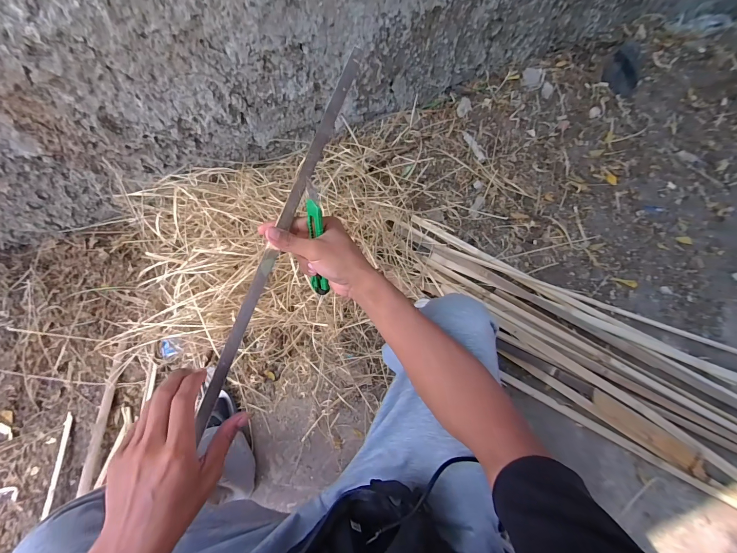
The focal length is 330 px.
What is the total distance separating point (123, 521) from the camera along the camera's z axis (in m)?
0.268

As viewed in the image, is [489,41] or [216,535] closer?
[216,535]

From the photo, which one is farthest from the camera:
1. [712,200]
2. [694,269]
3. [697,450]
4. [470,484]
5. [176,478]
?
[712,200]

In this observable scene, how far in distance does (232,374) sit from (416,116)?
1.002 m

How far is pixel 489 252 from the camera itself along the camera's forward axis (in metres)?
0.995

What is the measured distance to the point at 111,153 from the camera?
81.6cm

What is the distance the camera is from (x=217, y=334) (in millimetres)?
852

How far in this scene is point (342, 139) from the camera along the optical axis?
1.073 meters

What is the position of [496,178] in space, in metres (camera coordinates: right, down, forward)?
(0.422, -0.321, 1.075)

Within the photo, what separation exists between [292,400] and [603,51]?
64.92 inches

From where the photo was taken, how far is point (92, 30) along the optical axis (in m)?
0.620

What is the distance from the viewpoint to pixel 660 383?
0.832 metres

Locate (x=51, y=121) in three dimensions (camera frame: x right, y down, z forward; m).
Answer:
(-0.694, -0.340, 0.717)

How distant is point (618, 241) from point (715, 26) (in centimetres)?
117.9

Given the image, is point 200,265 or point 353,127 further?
point 353,127

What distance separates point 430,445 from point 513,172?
37.42 inches

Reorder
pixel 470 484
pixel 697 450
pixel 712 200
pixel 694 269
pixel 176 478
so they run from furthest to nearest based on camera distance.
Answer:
1. pixel 712 200
2. pixel 694 269
3. pixel 697 450
4. pixel 470 484
5. pixel 176 478

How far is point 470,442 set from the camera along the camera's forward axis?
367mm

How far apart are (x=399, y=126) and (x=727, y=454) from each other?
123.0 cm

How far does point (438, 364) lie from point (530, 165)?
994 millimetres

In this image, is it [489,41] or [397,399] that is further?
[489,41]

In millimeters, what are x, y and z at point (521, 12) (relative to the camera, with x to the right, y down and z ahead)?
(473, -814, 1009)

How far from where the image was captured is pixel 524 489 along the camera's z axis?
0.313 meters
